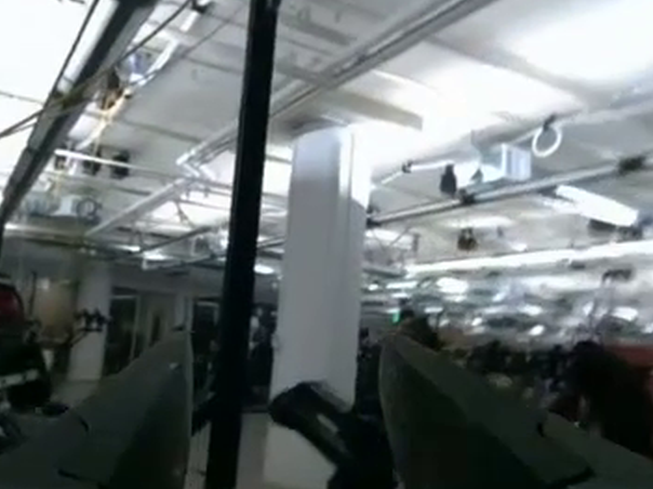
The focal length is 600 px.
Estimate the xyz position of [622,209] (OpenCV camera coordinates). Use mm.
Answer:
(2194, -263, 4918)

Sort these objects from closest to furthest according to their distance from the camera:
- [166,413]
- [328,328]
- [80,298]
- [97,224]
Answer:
1. [166,413]
2. [328,328]
3. [80,298]
4. [97,224]

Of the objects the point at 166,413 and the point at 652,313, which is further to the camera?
the point at 652,313

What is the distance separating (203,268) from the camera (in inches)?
182.47

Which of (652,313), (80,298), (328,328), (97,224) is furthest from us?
(652,313)

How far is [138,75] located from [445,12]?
183.3 centimetres

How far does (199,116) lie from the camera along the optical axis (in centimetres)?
416.4

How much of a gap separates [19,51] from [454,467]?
13.278 ft

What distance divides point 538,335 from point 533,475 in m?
5.344

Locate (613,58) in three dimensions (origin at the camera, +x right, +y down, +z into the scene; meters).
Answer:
(1.440, -0.950, 3.339)

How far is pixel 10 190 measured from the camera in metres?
4.380

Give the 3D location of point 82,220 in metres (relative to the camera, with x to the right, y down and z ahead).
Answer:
(-1.966, -0.197, 4.632)

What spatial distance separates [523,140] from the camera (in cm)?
417.0

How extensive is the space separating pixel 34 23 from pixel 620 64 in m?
3.166

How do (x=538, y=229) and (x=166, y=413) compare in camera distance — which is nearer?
(x=166, y=413)

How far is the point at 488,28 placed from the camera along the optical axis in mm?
3164

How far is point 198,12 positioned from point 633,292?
395.2 cm

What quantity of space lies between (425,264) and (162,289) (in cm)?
224.1

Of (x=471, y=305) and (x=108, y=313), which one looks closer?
(x=108, y=313)

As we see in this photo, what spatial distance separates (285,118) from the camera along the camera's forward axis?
3977 mm

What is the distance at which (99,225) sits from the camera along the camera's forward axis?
465.6 cm

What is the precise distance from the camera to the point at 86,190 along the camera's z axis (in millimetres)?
4654

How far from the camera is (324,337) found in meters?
3.822
